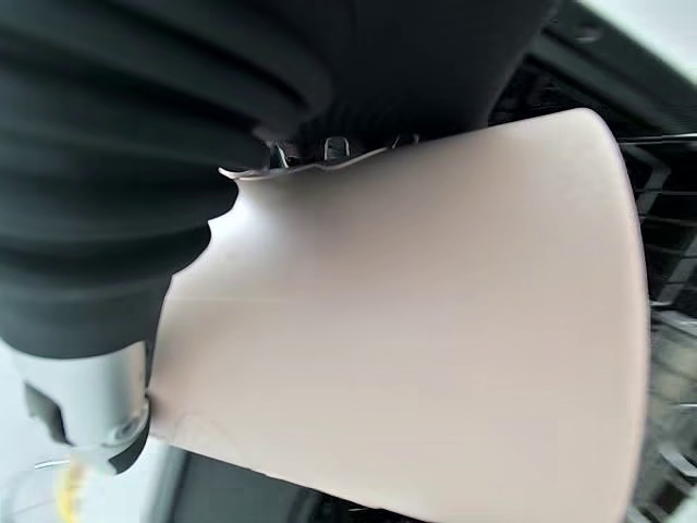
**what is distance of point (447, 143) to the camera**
approx. 80 mm

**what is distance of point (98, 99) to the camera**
approx. 45 mm

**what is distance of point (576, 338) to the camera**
approx. 65 mm

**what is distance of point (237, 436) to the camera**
approx. 93 mm

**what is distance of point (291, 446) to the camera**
approx. 88 mm

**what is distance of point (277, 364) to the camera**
approx. 84 mm

